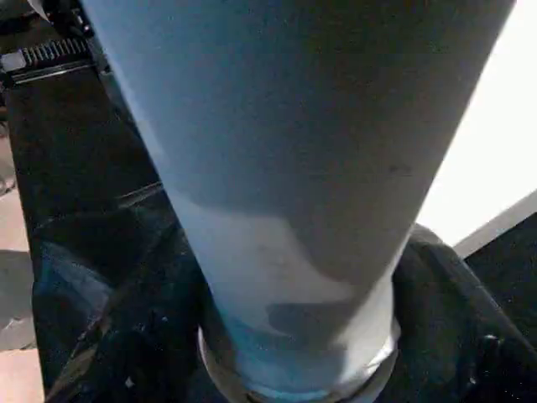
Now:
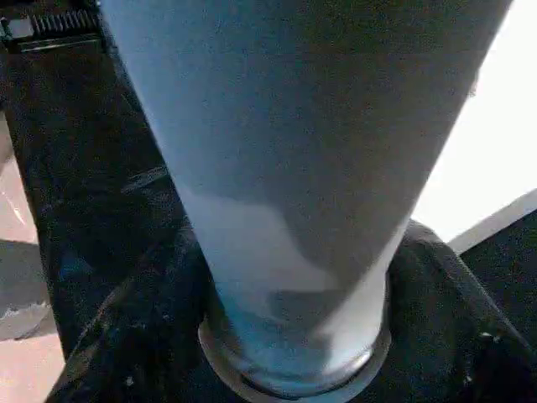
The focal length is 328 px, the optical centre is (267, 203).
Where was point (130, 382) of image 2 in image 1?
on the gripper
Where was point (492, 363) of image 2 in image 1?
on the gripper
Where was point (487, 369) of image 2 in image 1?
on the gripper
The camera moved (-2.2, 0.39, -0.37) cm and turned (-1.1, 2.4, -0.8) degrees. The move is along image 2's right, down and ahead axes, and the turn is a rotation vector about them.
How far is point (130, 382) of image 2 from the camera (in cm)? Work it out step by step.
Match in image 1: it moves with the camera, so can't triangulate
Depth ≈ 5.8 cm
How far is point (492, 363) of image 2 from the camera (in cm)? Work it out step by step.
Match in image 1: it moves with the camera, so can't triangulate
Depth ≈ 5.9 cm
